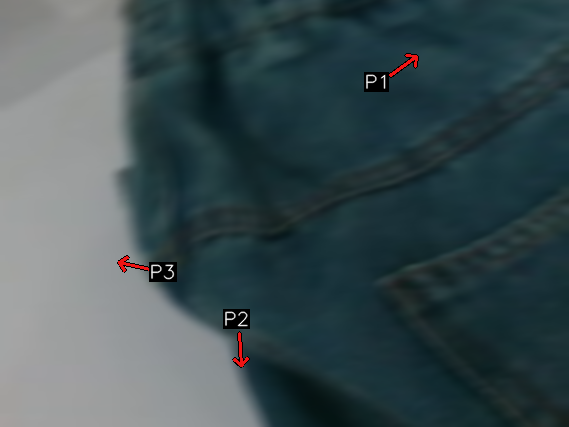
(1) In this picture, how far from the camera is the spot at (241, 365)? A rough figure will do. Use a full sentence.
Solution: The depth of the spot at (241, 365) is 0.28 m.
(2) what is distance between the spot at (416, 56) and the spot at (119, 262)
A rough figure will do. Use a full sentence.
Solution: distance from the spot at (416, 56) to the spot at (119, 262) is roughly 0.16 m
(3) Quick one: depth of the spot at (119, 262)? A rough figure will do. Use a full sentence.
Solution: Relative to the camera, the spot at (119, 262) sits at a depth of 0.33 m.
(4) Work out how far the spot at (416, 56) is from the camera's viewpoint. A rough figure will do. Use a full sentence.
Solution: The distance between the lens and the spot at (416, 56) is 0.35 m.
